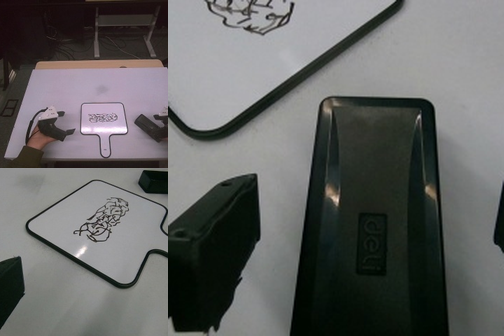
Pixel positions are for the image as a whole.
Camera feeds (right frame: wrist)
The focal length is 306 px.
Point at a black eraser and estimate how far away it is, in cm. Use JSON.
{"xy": [373, 210], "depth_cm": 10.9}
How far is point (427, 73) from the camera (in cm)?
16.8
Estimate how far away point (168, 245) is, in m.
0.062
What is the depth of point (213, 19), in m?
0.187
